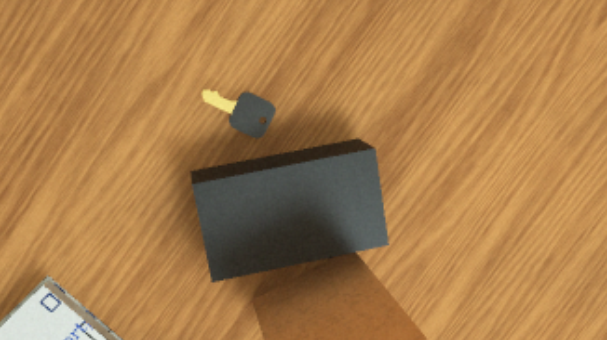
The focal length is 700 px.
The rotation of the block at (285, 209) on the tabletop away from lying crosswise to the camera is 9°.
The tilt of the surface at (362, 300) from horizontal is 90°.
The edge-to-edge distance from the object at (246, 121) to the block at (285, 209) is 1 cm.
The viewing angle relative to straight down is 15°.
